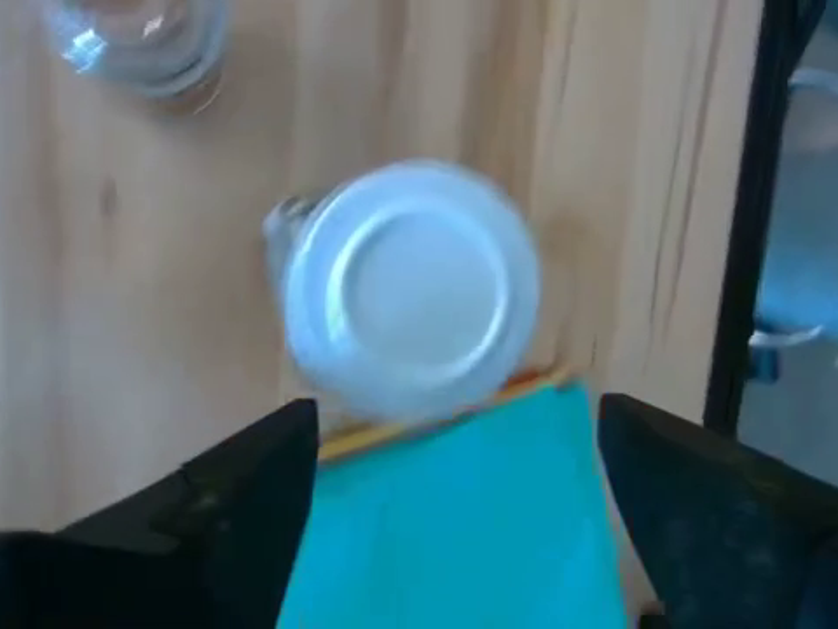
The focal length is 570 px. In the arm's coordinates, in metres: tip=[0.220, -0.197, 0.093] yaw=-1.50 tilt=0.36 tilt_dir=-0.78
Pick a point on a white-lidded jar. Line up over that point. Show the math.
White-lidded jar: at (411, 292)
Spot straight below the gripper: (452, 418)
Error right in the image ≈ -0.011 m
Error up in the image ≈ 0.025 m
Image right, in the arm's axes = (cos(yaw), sin(yaw)) = (cos(-1.50), sin(-1.50)) = (0.071, -0.997)
Image up, in the arm's axes = (-sin(yaw), cos(yaw)) = (0.997, 0.071)
Move = error right × image right + error up × image up = -0.011 × (0.071, -0.997) + 0.025 × (0.997, 0.071) = (0.024, 0.013) m
Goal = tip + move = (0.220, -0.197) + (0.024, 0.013) = (0.244, -0.184) m
Distance to move = √(0.024² + 0.013²) = 0.027 m
Lined up before moving (within 0.02 m)? 0.027 ≥ 0.02, so no
